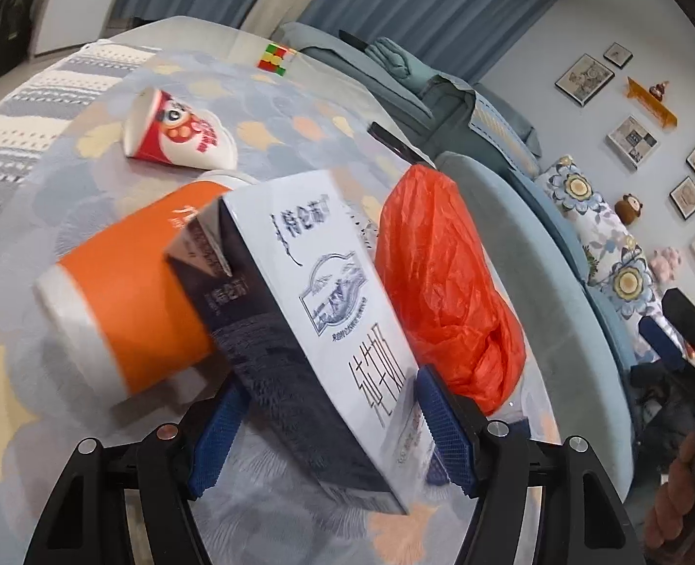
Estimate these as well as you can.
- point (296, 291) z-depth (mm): 78
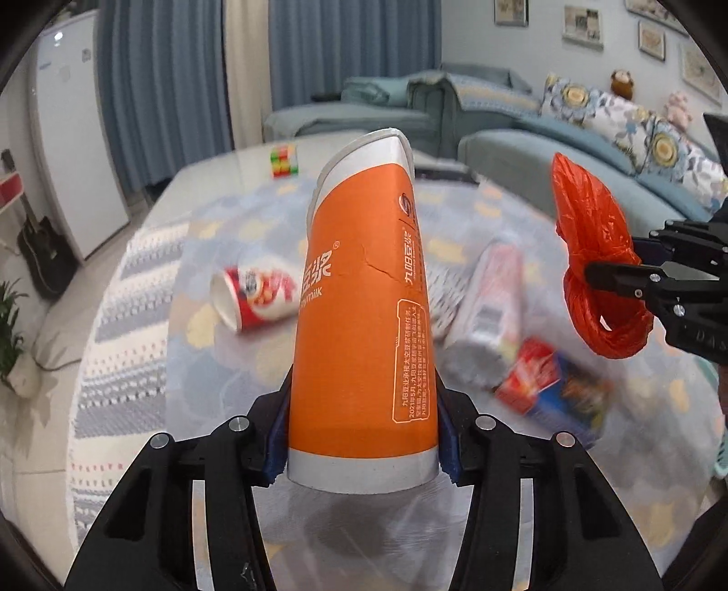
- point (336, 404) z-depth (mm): 77
